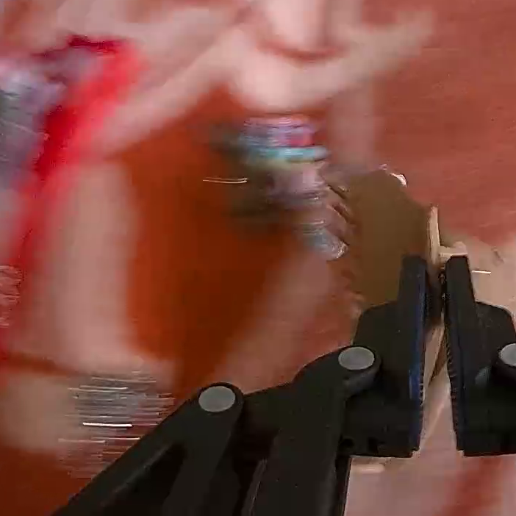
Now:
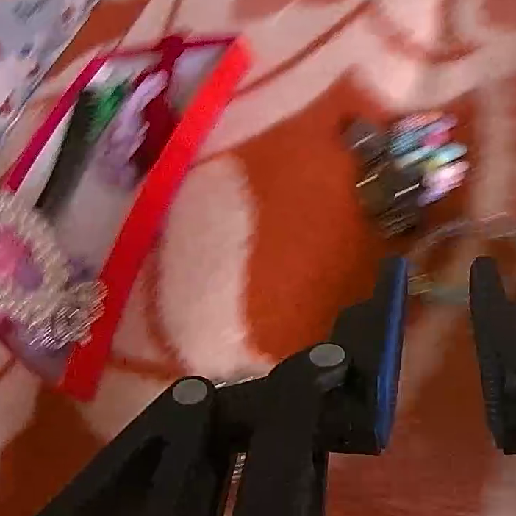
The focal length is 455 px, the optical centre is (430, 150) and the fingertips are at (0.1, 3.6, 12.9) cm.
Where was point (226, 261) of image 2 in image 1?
[109, 262]
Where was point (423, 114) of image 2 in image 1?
[289, 115]
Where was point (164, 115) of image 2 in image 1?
[63, 119]
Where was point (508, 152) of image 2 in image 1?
[367, 151]
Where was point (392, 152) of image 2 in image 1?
[259, 153]
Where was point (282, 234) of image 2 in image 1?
[158, 234]
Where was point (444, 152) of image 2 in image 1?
[306, 152]
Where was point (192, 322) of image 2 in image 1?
[79, 321]
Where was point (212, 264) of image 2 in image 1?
[97, 264]
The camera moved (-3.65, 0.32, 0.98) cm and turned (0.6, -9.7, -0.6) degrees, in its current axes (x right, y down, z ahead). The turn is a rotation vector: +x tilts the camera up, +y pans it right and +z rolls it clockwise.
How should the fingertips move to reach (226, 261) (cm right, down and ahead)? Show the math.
In image 1: (109, 262)
Lens distortion: too large to triangulate
Depth by eye ≈ 23.6 cm
Right of the camera ≈ -11.7 cm
Down from the camera ≈ 6.3 cm
From the fingertips = (right, down, depth) − fingertips = (-11.7, 6.3, 23.6) − (0.1, 3.6, 12.9) = (-11.8, 2.7, 10.7) cm
Between the fingers? no
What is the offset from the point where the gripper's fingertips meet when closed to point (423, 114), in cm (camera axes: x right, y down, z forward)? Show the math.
In image 1: (289, 115)
Lens distortion: too large to triangulate
Depth by eye ≈ 29.1 cm
Right of the camera = (x − centre x) × depth / focal length = (423 − 430) × 29.1 / 455 = -0.4 cm
Down from the camera = (y − centre y) × depth / focal length = (114 − 150) × 29.1 / 455 = -2.3 cm
From the fingertips = (right, down, depth) − fingertips = (-0.4, -2.3, 29.1) − (0.1, 3.6, 12.9) = (-0.5, -5.9, 16.2) cm
Between the fingers? no
